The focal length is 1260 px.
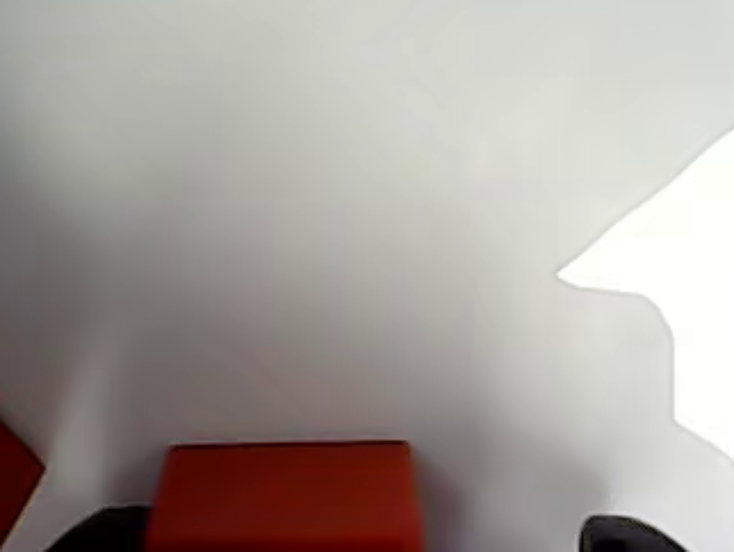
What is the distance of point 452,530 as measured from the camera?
0.118m

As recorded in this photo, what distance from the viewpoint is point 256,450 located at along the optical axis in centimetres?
11.3

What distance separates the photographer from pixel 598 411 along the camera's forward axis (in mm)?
117

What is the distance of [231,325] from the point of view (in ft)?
0.372

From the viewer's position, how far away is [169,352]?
0.372 ft

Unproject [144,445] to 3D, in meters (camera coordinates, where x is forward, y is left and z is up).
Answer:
(0.114, 0.021, -0.016)

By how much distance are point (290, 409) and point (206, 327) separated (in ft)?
0.036

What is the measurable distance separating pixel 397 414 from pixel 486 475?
0.035 feet

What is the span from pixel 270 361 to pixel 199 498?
16 mm

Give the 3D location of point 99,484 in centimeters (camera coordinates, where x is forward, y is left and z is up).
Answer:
(11.5, 2.5, -2.0)

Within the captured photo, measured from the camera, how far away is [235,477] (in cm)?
10.8

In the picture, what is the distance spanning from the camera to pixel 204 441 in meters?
0.115

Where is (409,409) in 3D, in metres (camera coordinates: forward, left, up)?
(0.116, -0.004, -0.012)

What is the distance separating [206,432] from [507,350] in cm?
2.9

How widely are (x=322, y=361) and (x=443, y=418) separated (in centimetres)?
1.3

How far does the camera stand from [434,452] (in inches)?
4.59

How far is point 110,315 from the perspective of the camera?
0.369 ft
